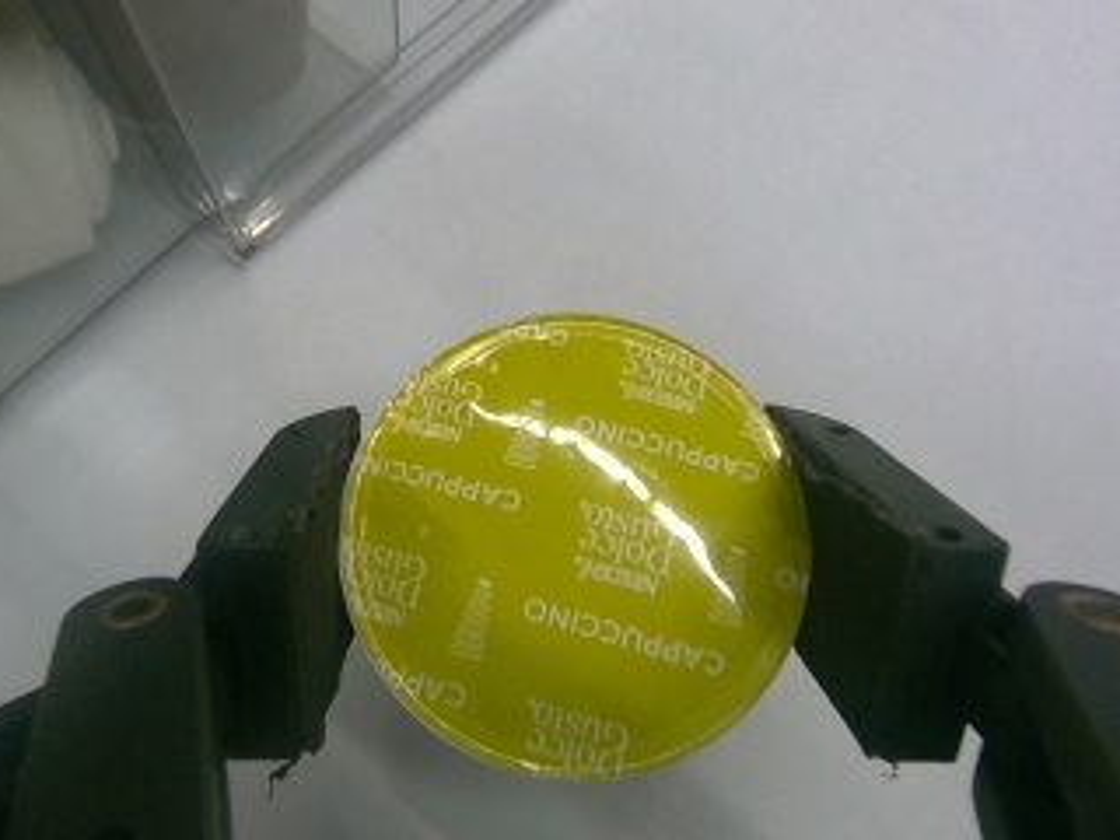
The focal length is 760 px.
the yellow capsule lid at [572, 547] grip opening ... 4.6 centimetres
